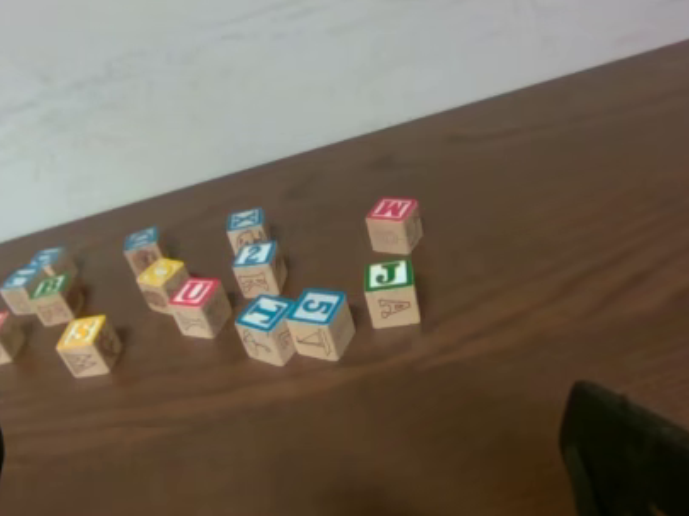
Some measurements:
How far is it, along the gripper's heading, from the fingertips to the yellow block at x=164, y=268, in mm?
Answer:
Approximately 309 mm.
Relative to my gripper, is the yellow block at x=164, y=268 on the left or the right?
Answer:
Left.
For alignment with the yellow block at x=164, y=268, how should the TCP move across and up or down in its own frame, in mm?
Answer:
Left: 85 mm, down: 126 mm.
